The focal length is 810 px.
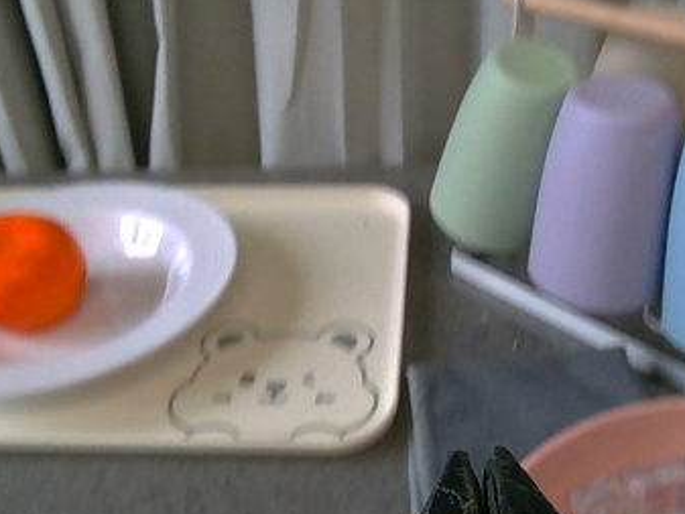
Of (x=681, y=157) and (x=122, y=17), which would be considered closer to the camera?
(x=681, y=157)

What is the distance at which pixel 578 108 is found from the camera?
380mm

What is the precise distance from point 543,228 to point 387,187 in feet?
0.820

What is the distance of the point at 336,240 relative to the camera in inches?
23.17

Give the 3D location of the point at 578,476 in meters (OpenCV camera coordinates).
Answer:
(0.085, 0.079, 0.283)

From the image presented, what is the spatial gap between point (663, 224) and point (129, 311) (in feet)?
1.079

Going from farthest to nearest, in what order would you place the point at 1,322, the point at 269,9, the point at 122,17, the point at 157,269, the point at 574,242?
the point at 122,17 > the point at 269,9 > the point at 157,269 > the point at 1,322 > the point at 574,242

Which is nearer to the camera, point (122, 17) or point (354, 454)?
point (354, 454)

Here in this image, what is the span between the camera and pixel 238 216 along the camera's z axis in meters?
0.630

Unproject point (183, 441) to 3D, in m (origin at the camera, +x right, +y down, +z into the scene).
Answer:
(-0.081, 0.095, 0.420)

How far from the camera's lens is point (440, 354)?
471 mm

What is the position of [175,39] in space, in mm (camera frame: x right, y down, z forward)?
(-127, -167, 645)

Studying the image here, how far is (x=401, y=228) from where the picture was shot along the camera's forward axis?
23.30 inches

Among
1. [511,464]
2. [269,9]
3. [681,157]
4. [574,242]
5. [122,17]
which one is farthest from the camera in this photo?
[122,17]

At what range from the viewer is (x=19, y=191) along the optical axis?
0.668 meters

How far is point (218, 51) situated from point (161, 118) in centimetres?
7.3

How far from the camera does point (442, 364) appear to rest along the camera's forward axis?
463mm

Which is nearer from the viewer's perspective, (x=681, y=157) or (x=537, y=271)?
(x=681, y=157)

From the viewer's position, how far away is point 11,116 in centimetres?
68.5

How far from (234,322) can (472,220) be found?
0.531 feet

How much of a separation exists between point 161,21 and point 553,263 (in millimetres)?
371

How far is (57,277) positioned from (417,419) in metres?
0.235

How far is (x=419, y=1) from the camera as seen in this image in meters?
0.623
